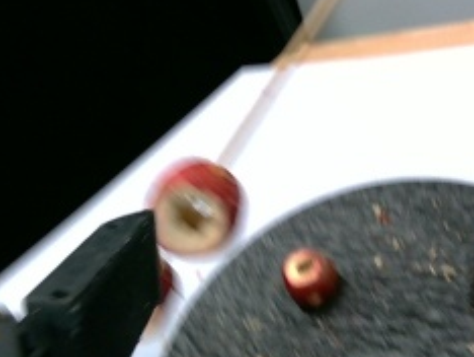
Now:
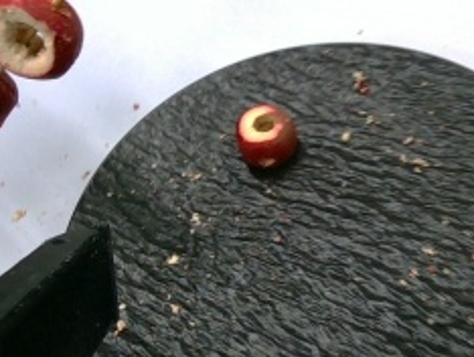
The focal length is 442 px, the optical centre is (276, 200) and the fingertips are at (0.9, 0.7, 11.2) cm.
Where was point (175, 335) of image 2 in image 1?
out of view
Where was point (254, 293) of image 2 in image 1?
out of view
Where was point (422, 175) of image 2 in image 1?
[453, 282]
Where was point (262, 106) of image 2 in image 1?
[300, 251]
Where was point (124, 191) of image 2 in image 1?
[199, 350]
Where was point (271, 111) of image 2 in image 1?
[307, 253]
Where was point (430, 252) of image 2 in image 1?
out of view
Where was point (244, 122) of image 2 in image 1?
[287, 268]
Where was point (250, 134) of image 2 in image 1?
[294, 277]
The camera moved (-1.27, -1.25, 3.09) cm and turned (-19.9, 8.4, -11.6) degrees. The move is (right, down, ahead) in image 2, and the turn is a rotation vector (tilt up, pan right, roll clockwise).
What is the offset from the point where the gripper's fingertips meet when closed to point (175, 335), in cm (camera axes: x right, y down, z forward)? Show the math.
In image 1: out of view, so can't triangulate
Depth by eye ≈ 17.0 cm
Right of the camera = (x - centre x) * depth / focal length = (175 - 276) * 17.0 / 442 = -3.9 cm
Down from the camera = (y - centre y) * depth / focal length = (335 - 200) * 17.0 / 442 = 5.2 cm
From the fingertips = (right, down, depth) - fingertips = (-3.9, 5.2, 17.0) - (0.9, 0.7, 11.2) = (-4.8, 4.5, 5.8) cm
Would the fingertips close on that exact spot? no
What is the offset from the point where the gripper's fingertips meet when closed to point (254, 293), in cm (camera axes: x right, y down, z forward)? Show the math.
In image 1: out of view, so can't triangulate
Depth by eye ≈ 17.7 cm
Right of the camera = (x - centre x) * depth / focal length = (254 - 276) * 17.7 / 442 = -0.9 cm
Down from the camera = (y - centre y) * depth / focal length = (293 - 200) * 17.7 / 442 = 3.7 cm
From the fingertips = (right, down, depth) - fingertips = (-0.9, 3.7, 17.7) - (0.9, 0.7, 11.2) = (-1.8, 3.0, 6.5) cm
Would the fingertips close on that exact spot? no
